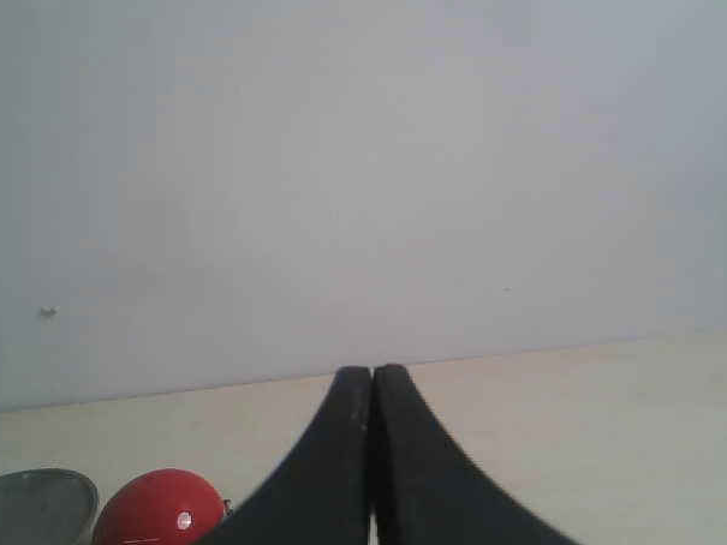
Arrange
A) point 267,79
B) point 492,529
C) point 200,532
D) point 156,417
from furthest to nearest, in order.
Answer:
point 156,417, point 267,79, point 200,532, point 492,529

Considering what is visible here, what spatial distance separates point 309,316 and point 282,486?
2.003ft

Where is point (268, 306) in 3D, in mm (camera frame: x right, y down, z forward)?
(-109, 39, 680)

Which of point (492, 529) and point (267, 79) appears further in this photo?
point (267, 79)

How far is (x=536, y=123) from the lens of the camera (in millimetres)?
590

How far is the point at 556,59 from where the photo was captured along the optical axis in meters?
0.565

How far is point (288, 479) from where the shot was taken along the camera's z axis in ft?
0.257

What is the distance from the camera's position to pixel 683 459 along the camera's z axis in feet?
1.603

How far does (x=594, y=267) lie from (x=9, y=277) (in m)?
0.649

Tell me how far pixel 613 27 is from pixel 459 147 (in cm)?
17.8

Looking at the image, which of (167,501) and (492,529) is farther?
(167,501)

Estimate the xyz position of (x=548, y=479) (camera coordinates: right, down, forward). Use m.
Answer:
(0.149, 0.166, 0.488)

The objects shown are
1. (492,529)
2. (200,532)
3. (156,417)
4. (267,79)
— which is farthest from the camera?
(156,417)

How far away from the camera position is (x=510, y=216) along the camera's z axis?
0.630 metres

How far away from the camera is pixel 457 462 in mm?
82

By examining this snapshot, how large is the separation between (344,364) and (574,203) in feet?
1.041

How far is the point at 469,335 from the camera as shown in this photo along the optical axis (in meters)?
0.687

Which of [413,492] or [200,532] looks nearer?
[413,492]

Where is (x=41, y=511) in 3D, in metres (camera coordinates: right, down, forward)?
(-0.284, 0.211, 0.537)

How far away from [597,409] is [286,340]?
1.115 feet

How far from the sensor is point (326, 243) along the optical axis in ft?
2.133

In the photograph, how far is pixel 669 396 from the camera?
1.884 ft

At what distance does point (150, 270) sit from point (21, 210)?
0.148 m
